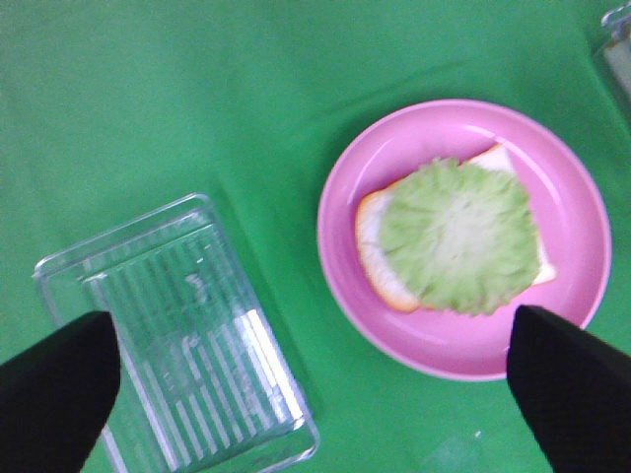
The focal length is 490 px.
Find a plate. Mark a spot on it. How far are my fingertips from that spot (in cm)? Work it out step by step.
Where the fingertips would meet: at (313, 342), depth ~ 12.1 cm
Plate: at (444, 344), depth ~ 36.8 cm
Forward = object depth - fingertip depth = 36.8 - 12.1 = 24.7 cm
Right of the fingertips ~ 9.8 cm
Down from the fingertips ~ 6.6 cm
Distance = sqrt(forward**2 + right**2 + down**2) = sqrt(24.7**2 + 9.8**2 + 6.6**2) = 27.4 cm
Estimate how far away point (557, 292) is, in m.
0.369
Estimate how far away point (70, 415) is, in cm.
9.8
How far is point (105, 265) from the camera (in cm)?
38.8
